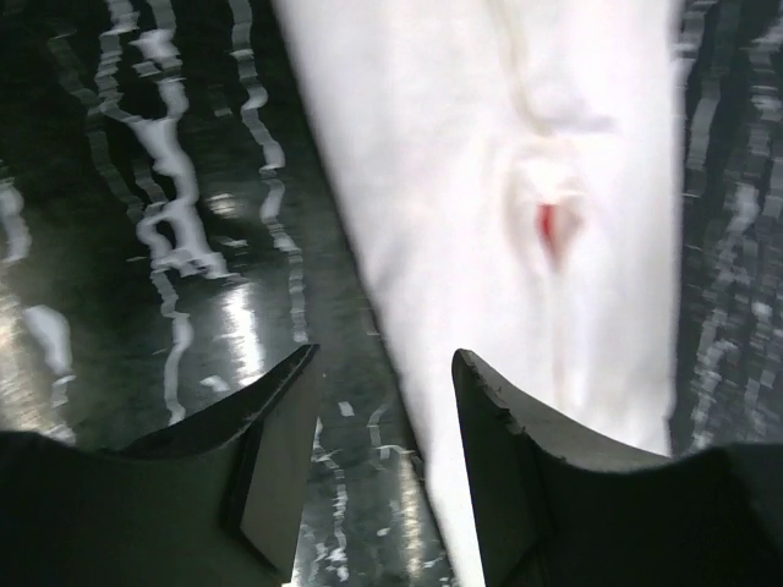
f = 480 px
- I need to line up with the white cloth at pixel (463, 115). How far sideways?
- Right by 1.3 in
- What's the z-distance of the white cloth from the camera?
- 8.7 in
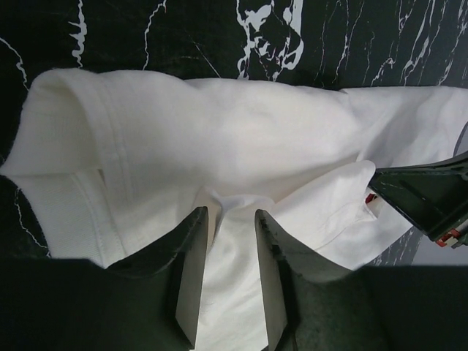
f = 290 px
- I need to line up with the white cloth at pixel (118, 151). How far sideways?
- Left by 1.6 in
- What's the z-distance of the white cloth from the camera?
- 4.1 in
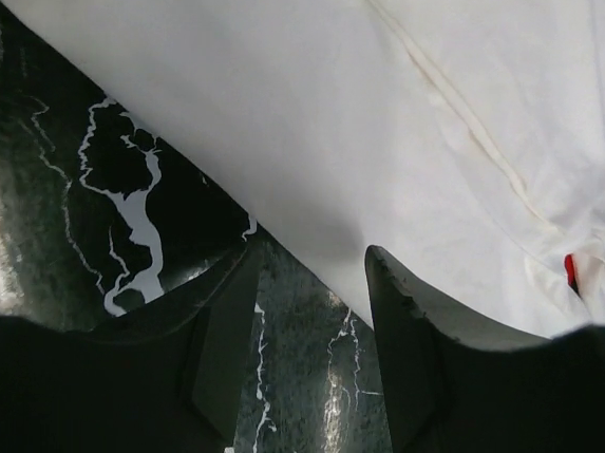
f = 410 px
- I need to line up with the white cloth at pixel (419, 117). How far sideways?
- Right by 1.7 in
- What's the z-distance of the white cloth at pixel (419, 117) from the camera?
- 6.6 in
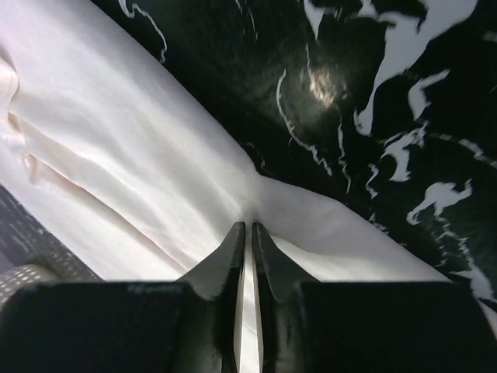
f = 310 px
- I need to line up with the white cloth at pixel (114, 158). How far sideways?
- Left by 2.7 in
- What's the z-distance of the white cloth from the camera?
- 6.2 in
